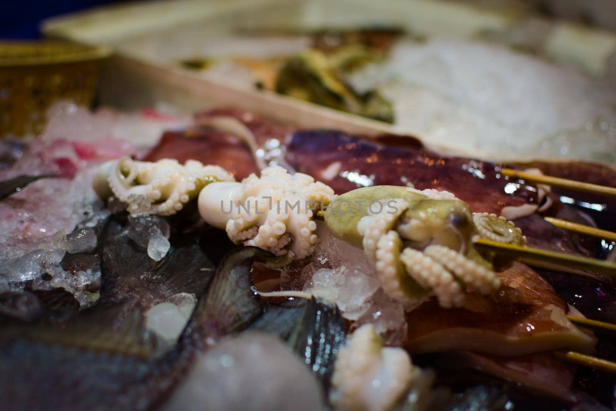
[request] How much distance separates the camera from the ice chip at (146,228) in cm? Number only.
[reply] 21.5
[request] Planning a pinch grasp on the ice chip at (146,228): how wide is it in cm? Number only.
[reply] 1.3
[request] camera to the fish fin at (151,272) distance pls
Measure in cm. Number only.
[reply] 20.5
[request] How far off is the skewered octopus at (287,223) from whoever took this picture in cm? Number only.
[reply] 18.8
